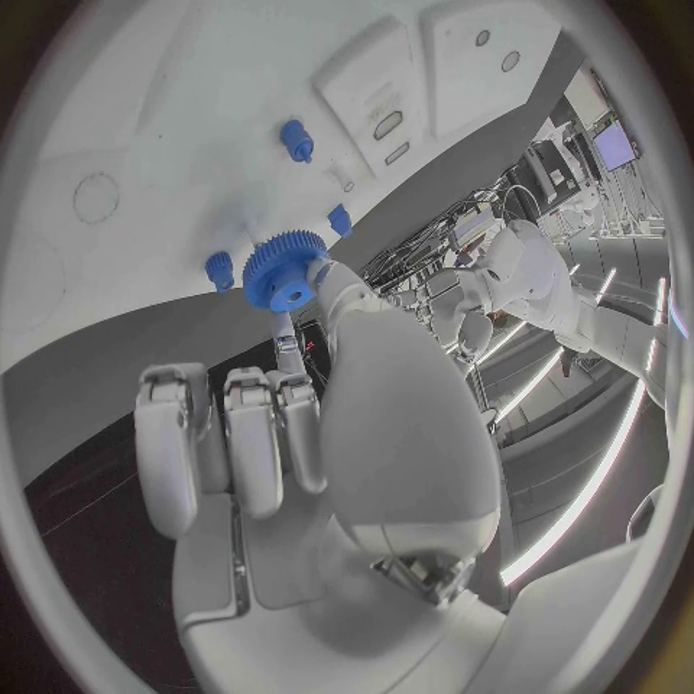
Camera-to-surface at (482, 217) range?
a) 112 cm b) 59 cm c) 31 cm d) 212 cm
b) 59 cm
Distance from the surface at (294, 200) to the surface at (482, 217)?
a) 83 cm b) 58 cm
a) 83 cm
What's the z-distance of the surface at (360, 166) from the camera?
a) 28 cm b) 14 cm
b) 14 cm
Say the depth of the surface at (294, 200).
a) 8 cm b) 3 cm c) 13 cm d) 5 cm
c) 13 cm
